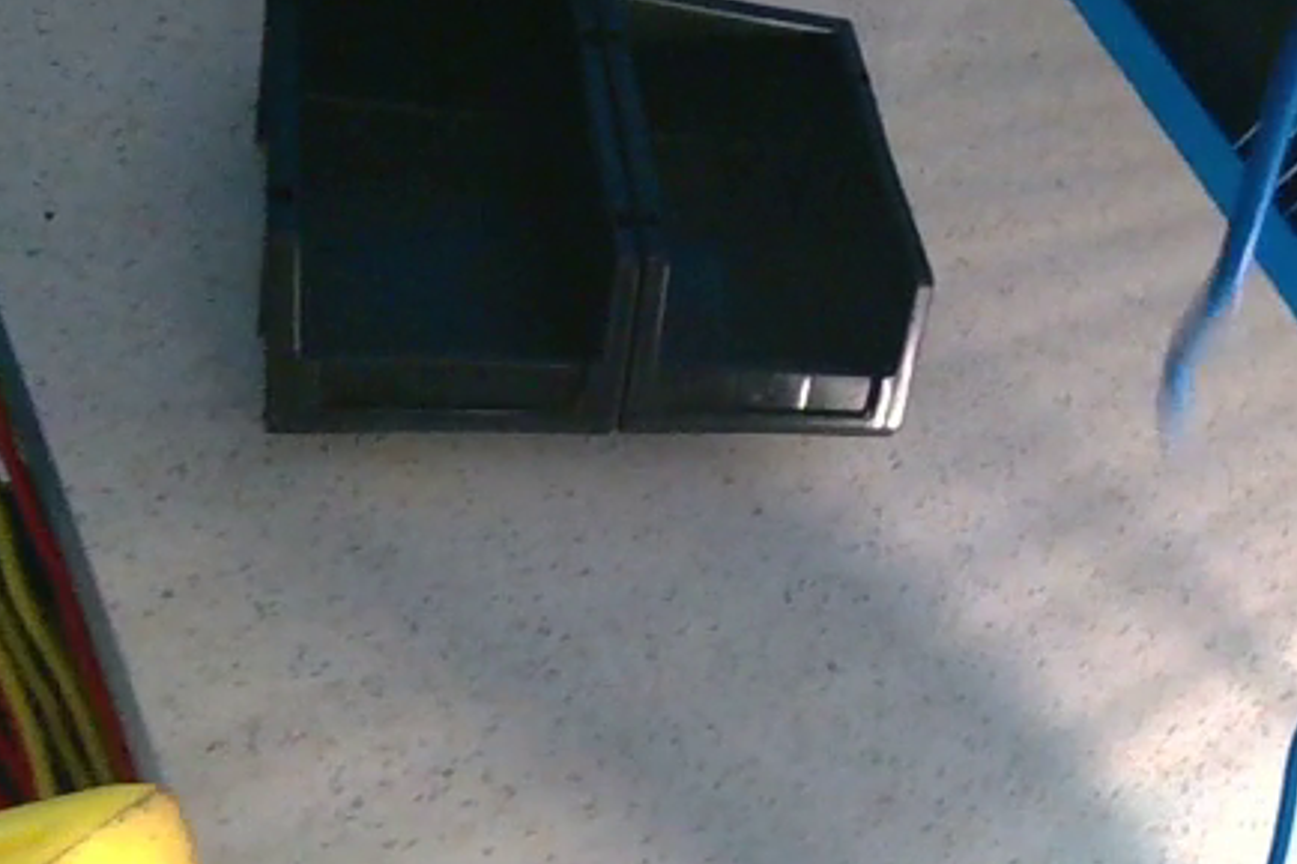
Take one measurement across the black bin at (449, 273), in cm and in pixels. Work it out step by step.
Real size ≈ 11.9 cm
Opposite edges: (267, 176), (623, 176)
Size in the image = 623 − 267 = 356 px
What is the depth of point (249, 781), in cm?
35.2
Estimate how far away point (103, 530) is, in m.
0.370
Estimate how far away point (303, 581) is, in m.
0.387
